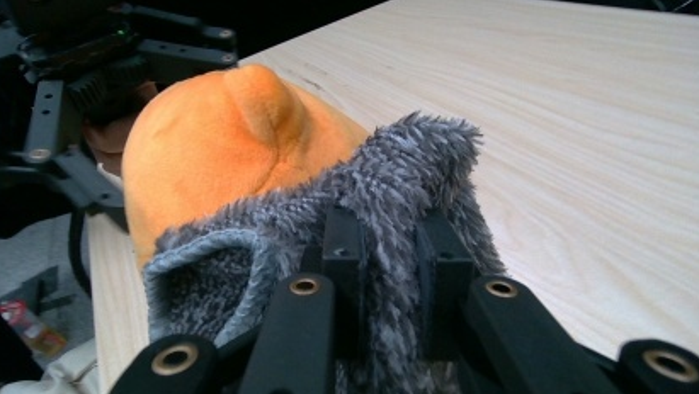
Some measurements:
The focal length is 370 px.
### When you look at this picture and think about how far things are from the camera, which would you say is nearer, the grey fabric located at x=385, y=218 or the point at x=509, y=177? Answer in a sentence.
It looks like the grey fabric located at x=385, y=218 is nearer.

### Which is the far one, the point at x=99, y=50 or the point at x=657, y=197? Answer in a sentence.
The point at x=657, y=197 is more distant.

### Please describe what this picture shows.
A black robotic gripper holds a fluffy grey cloth beside a plush orange object on a light wooden table, with another robotic arm at the upper left.

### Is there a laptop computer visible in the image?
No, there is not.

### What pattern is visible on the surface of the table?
A pale wood grain.

### How far into the scene is the point at x=562, y=221, counting from the camera? Answer in centimeters. Tell me briefly.
Close to 22.2 cm.

### How far does the point at x=630, y=89 lie from the point of view of this shot? Answer in centimeters. Tell me briefly.
Somewhere near 31.0 cm.

